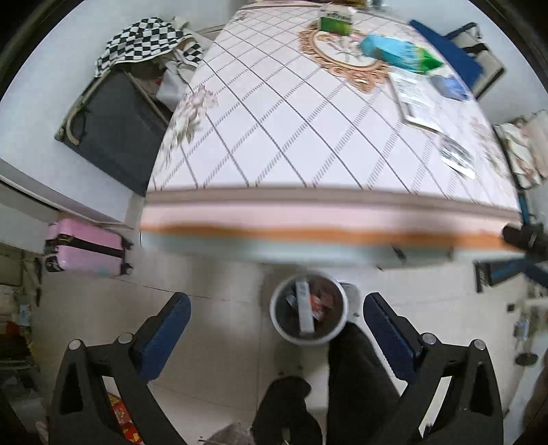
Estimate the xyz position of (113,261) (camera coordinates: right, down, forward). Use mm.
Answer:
(-846, 152, 854)

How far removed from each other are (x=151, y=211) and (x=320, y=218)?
0.705ft

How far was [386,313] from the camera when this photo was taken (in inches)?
3.22

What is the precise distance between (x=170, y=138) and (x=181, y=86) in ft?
2.245

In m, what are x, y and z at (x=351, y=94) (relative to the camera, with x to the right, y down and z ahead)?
(0.120, -0.218, 0.265)

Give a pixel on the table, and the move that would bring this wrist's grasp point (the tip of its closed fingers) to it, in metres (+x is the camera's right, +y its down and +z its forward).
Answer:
(308, 219), offset (0.035, -0.049, 0.093)

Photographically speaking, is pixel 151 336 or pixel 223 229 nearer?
pixel 151 336

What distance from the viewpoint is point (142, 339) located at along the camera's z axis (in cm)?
6.3

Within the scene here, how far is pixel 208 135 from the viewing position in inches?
10.41

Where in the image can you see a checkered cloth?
[144,41]

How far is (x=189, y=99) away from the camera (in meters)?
0.292

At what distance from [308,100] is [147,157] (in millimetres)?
992

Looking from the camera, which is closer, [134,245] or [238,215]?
[238,215]

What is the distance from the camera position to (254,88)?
283 mm

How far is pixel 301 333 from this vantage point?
25.47 inches

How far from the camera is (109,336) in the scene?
0.881 meters

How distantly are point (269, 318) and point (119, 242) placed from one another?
0.890 m

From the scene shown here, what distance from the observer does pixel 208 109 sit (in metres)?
0.279
